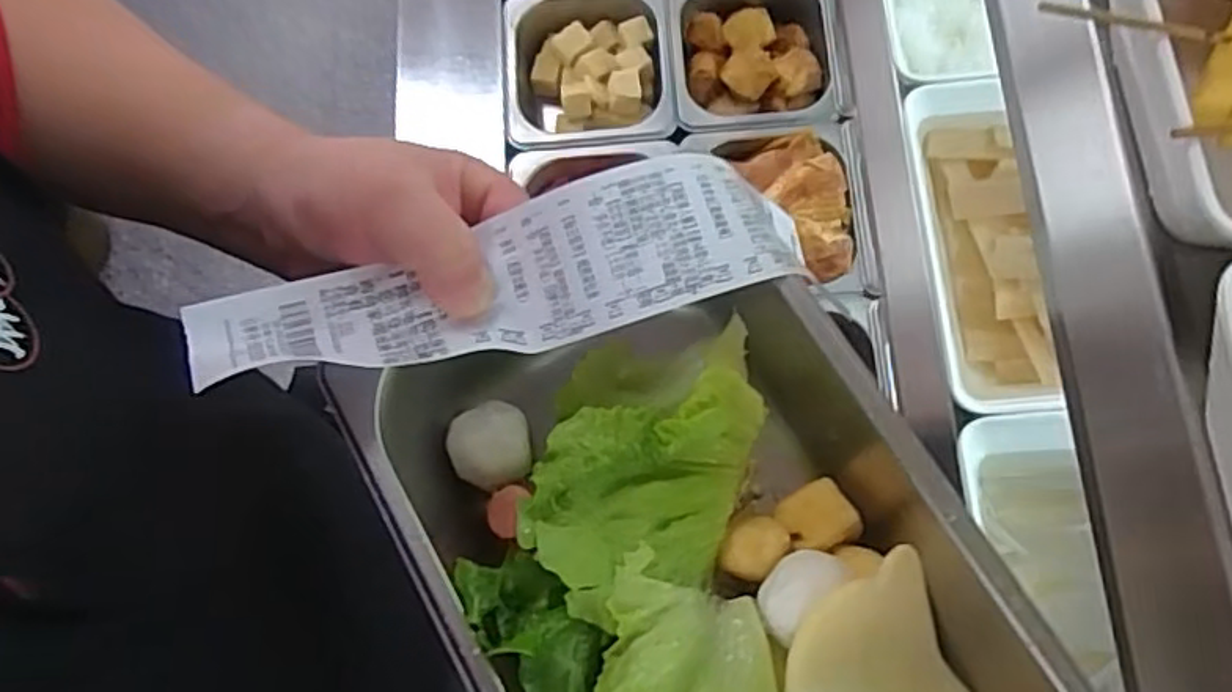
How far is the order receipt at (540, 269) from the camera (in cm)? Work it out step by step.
Edge pixels: (192, 376), (769, 201)
Physical size ≈ 22.5 cm
Apparent size = √((769 - 192)² + (376 - 201)²) = 603 px
Focal length ≈ 900 px
Depth = focal length × physical size / apparent size = 900 × 22.5 / 603 = 33.6 cm
